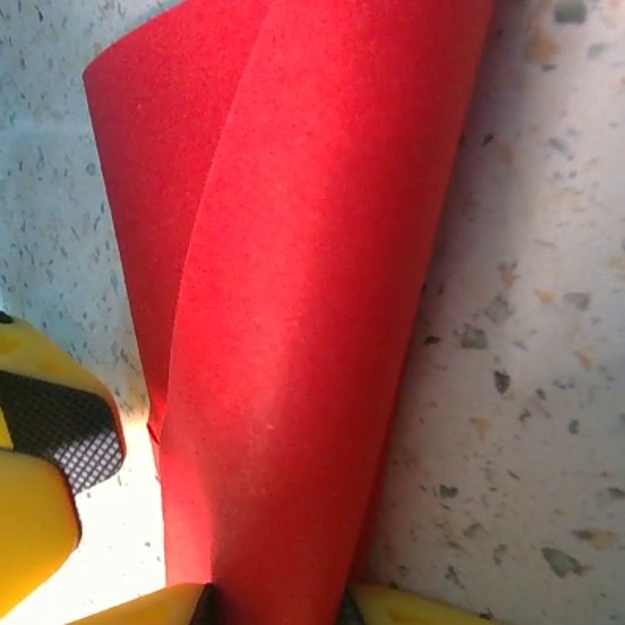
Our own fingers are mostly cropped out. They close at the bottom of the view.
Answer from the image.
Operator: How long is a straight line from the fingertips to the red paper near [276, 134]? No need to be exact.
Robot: Distance is 67 mm.
